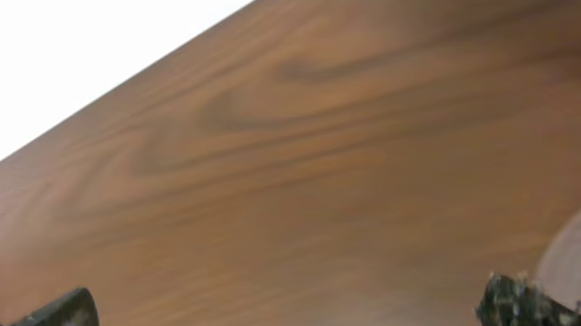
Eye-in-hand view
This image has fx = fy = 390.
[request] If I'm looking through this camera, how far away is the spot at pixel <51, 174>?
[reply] 43.0 centimetres
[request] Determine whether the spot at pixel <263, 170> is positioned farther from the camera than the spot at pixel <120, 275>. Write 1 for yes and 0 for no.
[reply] 0
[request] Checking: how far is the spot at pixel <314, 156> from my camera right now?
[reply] 27.4 centimetres
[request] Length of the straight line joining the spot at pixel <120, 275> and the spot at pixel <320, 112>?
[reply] 24.8 centimetres
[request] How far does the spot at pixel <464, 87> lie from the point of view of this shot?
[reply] 23.3 centimetres
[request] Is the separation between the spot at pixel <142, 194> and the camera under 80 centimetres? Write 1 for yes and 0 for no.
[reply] 1
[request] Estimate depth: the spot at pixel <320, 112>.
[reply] 27.6 centimetres
